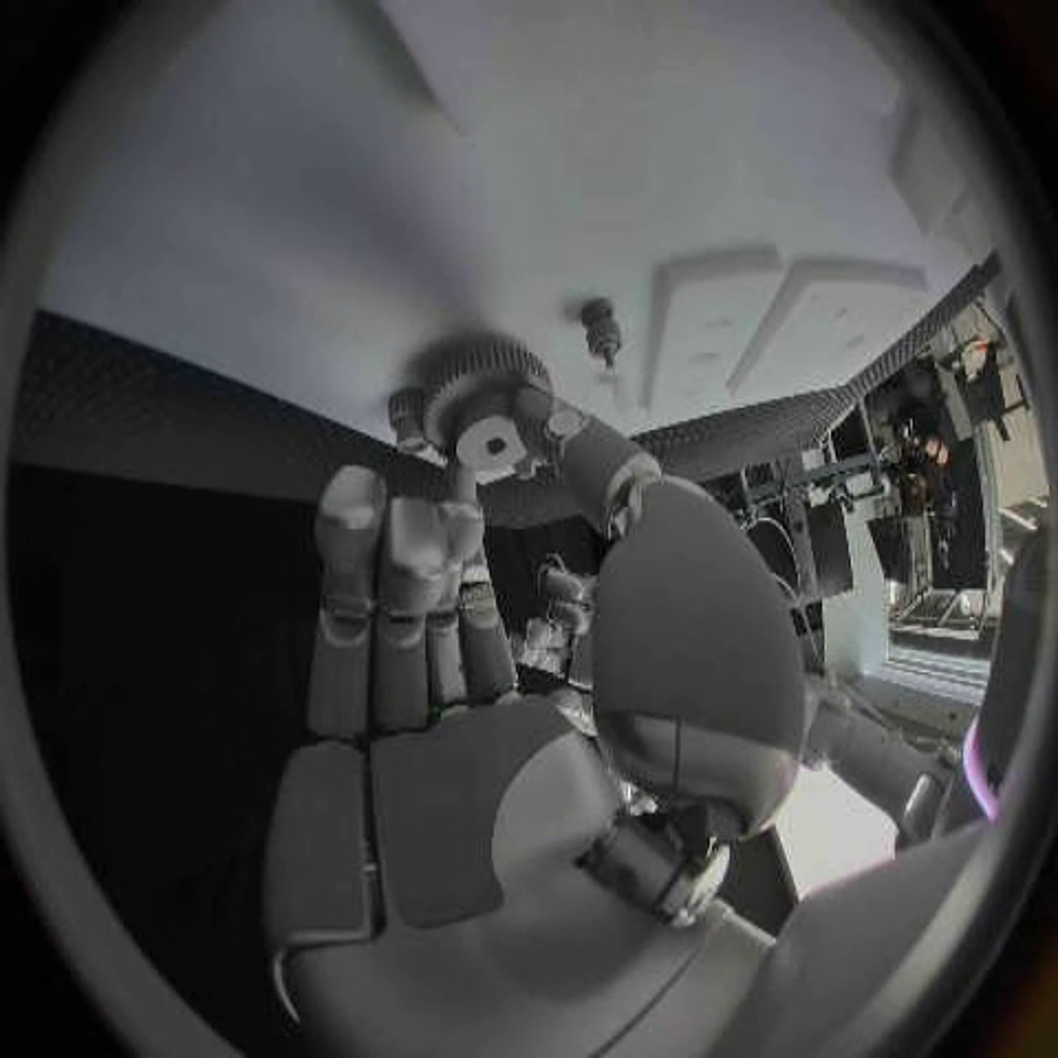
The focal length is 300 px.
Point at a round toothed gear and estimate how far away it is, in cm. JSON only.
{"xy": [474, 380], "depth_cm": 11.2}
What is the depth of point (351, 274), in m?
0.067
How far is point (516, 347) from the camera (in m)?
0.116
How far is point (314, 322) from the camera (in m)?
0.077
